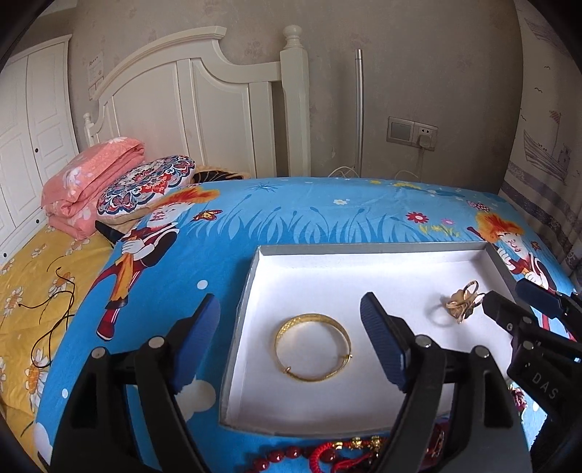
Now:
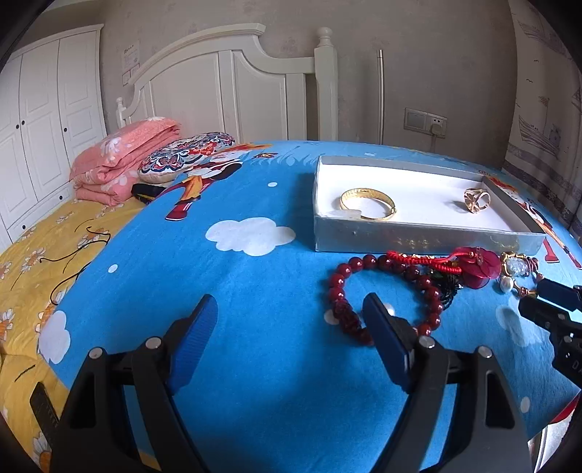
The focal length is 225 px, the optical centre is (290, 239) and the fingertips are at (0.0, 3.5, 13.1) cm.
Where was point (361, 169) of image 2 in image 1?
[314, 260]
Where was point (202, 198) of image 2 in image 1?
[129, 302]
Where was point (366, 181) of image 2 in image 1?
[319, 285]
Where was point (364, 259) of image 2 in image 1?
[285, 453]
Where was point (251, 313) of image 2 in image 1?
out of view
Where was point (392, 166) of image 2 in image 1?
[357, 251]
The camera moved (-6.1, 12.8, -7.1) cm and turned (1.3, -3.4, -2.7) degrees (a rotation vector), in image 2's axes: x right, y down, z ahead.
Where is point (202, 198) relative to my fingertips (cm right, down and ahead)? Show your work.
Same point in image 1: (129, 302)
Lens distortion: too large to triangulate
Estimated depth ~ 29.0 cm
Right of the camera ~ -12.1 cm
Down from the camera ~ -5.7 cm
From the fingertips = (right, down, depth) - fingertips = (-12.1, -5.7, 29.0) - (0.0, 3.5, 13.1) = (-12.1, -9.2, 15.9) cm
Between the fingers? no
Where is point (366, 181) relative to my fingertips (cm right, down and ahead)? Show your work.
Same point in image 1: (319, 285)
Lens distortion: small
Corrected for the turn = (319, 285) rotated by (-1.3, 3.4, 2.7) degrees = (331, 292)
Shift in y = 292 - 181 = 111 px
Pixels from centre = 292 - 239 = 53 px
Depth = (focal length * move down - pixels from centre * move ahead) / shift = (225 * 12.8 - 53 * (-7.1)) / 111 = (2880 - (-376.3)) / 111 = 3256.3 / 111 = 29.3 cm
Right of the camera ~ 10.7 cm
Down from the camera ~ -8.1 cm
From the fingertips = (right, down, depth) - fingertips = (10.7, -8.1, 29.3) - (0.0, 3.5, 13.1) = (10.7, -11.6, 16.2) cm
Between the fingers? no
